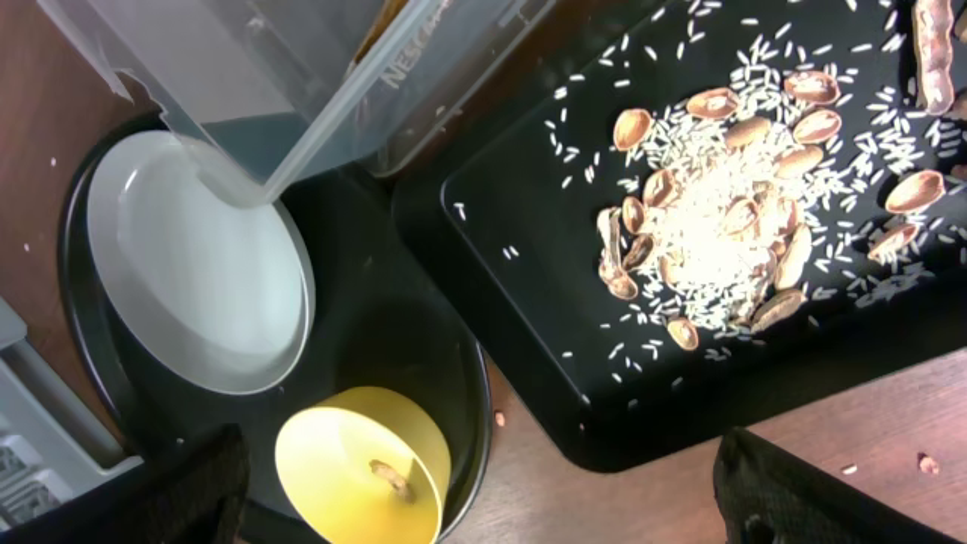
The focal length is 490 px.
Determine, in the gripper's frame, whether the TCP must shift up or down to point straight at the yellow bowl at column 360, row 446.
Move down.

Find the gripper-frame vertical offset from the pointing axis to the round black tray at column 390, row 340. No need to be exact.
It's 104 mm down in the gripper's frame.

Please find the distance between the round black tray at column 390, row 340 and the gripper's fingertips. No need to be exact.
Close to 234 mm.

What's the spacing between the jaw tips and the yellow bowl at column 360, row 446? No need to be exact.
About 286 mm.

